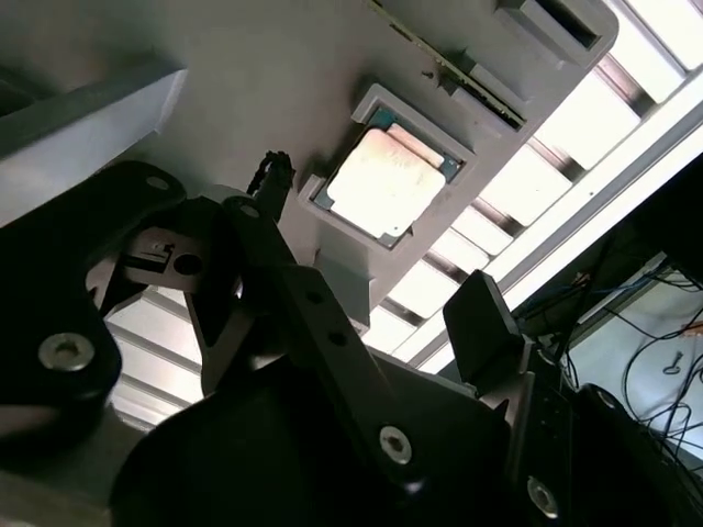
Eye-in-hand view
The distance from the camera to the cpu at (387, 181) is 195 millimeters.
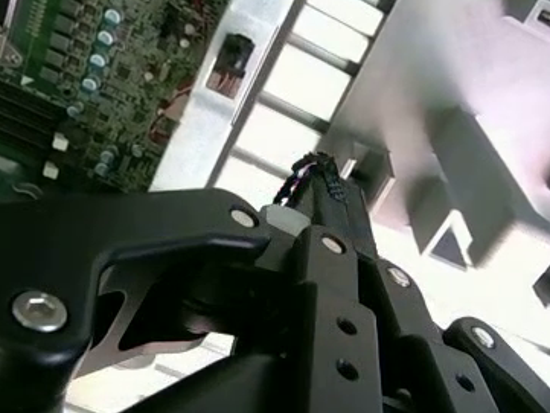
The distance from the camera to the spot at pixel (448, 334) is 121 millimeters.
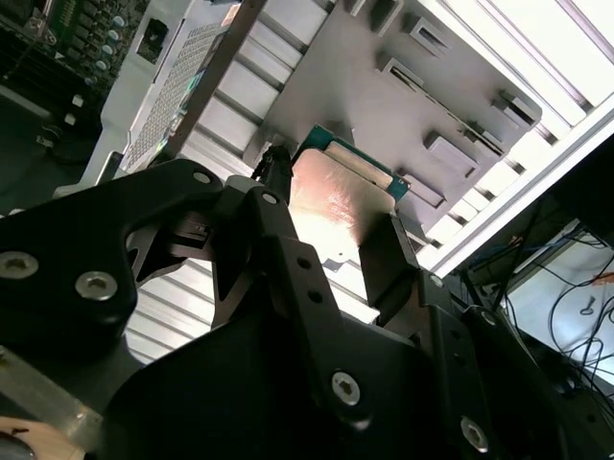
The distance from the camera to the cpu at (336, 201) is 150 millimeters.
